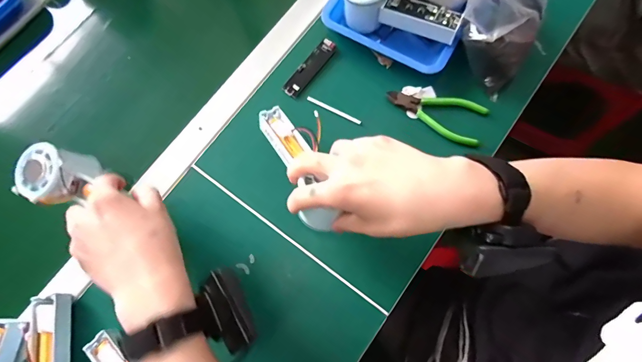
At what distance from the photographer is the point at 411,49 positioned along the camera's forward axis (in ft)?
1.52

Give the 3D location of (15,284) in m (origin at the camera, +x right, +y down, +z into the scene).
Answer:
(-0.501, 0.169, 0.559)

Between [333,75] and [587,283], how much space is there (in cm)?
39.3

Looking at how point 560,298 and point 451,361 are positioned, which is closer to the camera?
point 560,298

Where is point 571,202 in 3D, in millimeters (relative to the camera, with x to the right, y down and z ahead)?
(213, 18, 291)

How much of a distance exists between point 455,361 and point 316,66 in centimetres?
41.7

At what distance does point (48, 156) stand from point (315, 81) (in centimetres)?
31.2

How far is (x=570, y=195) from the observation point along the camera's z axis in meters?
0.29

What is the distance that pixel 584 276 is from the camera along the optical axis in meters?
0.40

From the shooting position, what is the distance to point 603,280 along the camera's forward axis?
388 mm

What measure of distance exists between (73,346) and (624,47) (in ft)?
3.28

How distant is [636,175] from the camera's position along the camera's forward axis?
31.4cm

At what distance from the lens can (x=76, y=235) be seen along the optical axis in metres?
0.29

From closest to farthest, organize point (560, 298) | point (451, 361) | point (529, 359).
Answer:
point (529, 359)
point (560, 298)
point (451, 361)

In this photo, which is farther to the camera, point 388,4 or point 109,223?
point 388,4

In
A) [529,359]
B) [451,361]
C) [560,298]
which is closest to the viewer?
[529,359]

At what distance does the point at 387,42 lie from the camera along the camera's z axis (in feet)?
1.54

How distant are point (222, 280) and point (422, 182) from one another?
19.2cm

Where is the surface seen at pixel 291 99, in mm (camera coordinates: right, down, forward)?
(-39, -108, 453)

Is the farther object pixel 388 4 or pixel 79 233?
pixel 388 4

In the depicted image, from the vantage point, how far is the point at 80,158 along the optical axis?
15.67 inches

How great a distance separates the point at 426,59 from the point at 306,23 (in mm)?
169

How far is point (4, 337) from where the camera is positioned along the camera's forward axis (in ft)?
1.19
